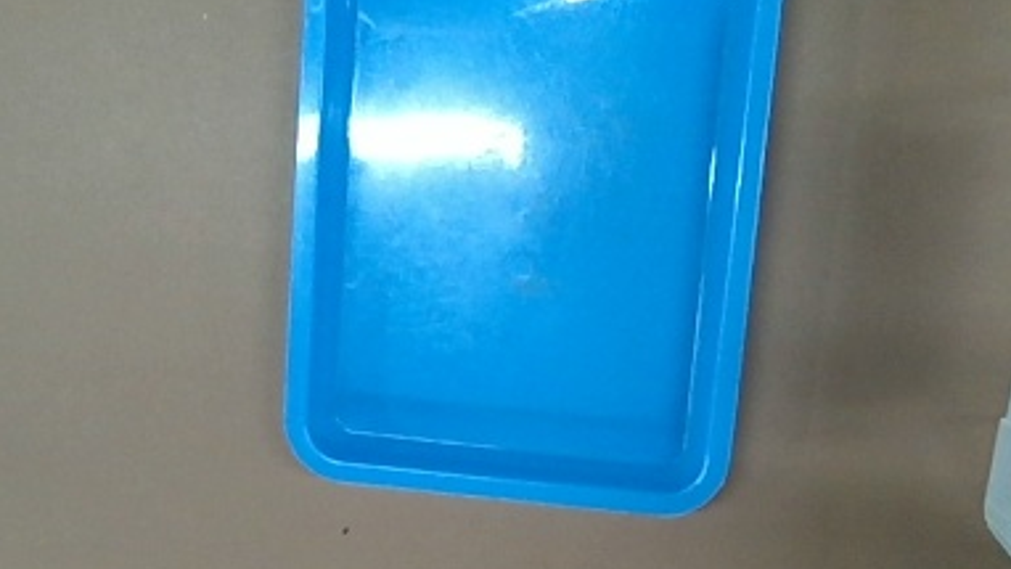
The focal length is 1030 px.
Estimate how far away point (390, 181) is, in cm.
61.3
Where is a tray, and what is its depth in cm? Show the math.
Position in the image: (533, 239)
Opposite edges: (296, 191), (758, 222)
Span in pixels = √((758 − 296)² + (222 − 191)²) = 463 px
Real span ≈ 26.4 cm
Depth = focal length × real span / span in pixels = 1030 × 26.4 / 463 = 58.7 cm
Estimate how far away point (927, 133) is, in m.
0.581
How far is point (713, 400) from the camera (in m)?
0.591
